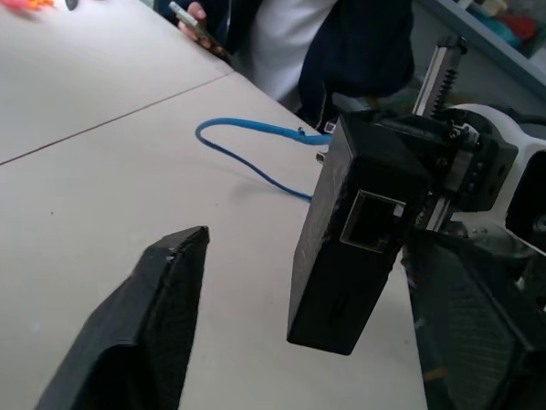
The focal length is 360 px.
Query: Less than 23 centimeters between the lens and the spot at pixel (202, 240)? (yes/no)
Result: Yes.
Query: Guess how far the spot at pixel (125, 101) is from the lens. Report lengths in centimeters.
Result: Approximately 39.9 centimeters.
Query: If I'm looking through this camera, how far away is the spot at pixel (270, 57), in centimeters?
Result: Approximately 82.1 centimeters.
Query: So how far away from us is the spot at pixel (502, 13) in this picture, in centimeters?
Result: Approximately 112.5 centimeters.
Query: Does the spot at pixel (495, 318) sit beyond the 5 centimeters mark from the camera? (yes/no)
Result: Yes.
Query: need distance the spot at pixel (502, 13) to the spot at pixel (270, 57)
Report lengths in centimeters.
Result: Approximately 83.2 centimeters.
